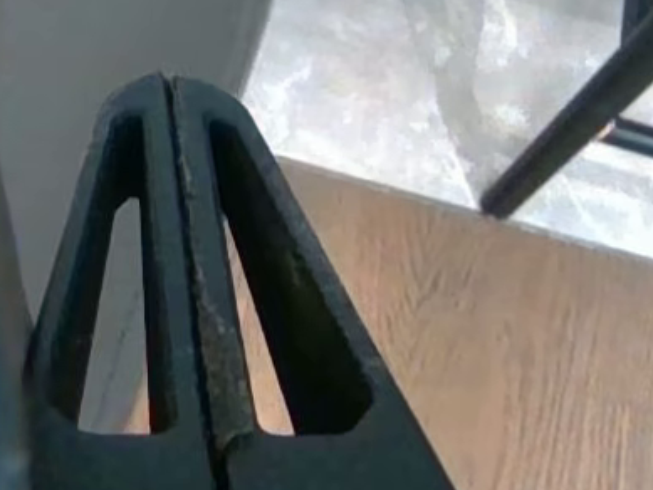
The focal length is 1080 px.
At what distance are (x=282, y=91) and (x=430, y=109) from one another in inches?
5.11

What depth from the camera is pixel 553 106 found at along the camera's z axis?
1.012 metres

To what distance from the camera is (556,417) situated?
887mm

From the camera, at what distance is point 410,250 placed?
91.5cm

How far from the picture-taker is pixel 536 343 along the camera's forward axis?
90.9cm

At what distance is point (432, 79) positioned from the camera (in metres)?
0.994

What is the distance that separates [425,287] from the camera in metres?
0.904

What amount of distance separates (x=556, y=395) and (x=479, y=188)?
179mm

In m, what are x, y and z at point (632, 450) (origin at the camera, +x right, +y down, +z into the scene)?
(0.218, 0.150, 0.891)

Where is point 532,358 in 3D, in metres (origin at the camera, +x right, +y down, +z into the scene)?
(0.152, 0.085, 0.902)

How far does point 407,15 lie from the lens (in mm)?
1017

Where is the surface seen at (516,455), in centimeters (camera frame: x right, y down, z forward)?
(13.3, 15.3, 86.6)

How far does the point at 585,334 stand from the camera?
3.026ft

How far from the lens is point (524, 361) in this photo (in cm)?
89.9
